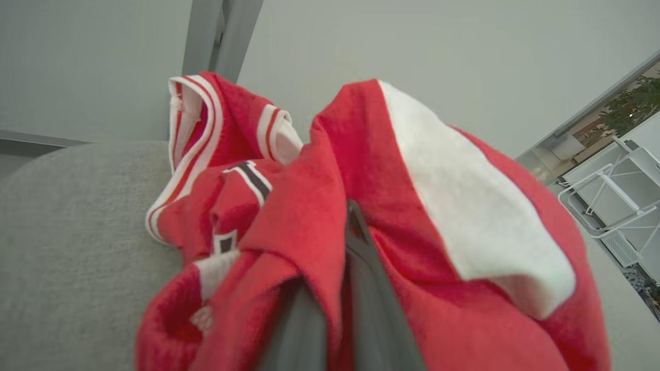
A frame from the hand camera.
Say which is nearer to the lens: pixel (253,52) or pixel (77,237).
pixel (77,237)

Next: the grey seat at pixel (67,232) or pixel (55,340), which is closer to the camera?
That's pixel (55,340).

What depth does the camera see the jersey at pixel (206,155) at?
Estimated at 12.9 cm.

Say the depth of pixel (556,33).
I'd say 46.2 cm.

